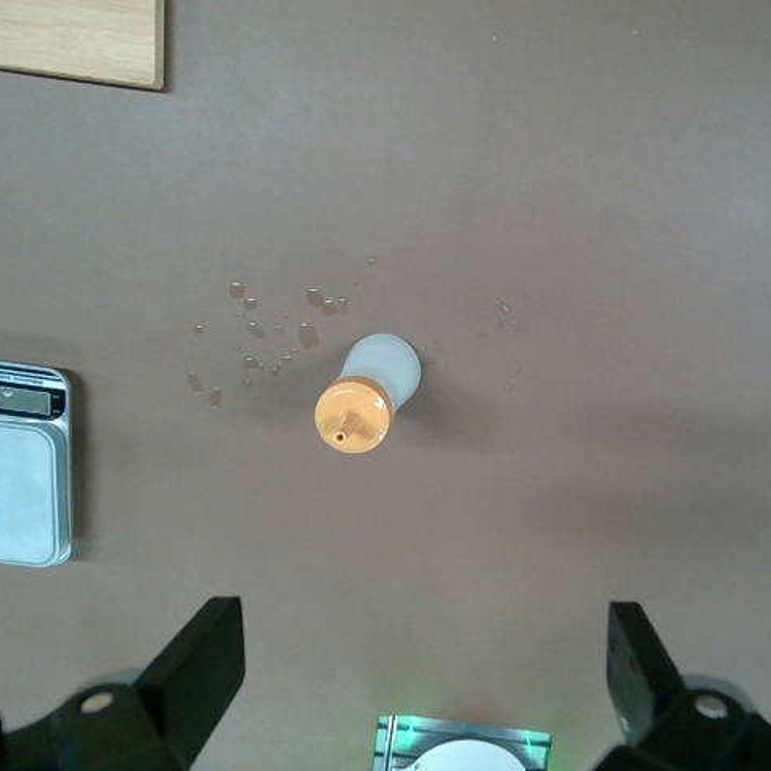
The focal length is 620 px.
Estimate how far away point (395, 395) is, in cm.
48.6
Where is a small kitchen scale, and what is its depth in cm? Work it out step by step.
Pixel: (12, 408)
Opposite edges: (12, 363), (12, 562)
Span in the image = 562 - 363 = 199 px
Actual span ≈ 19.6 cm
Distance = focal length × actual span / span in the image = 620 × 19.6 / 199 = 61.1 cm
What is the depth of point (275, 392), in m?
0.599
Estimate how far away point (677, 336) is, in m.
0.587
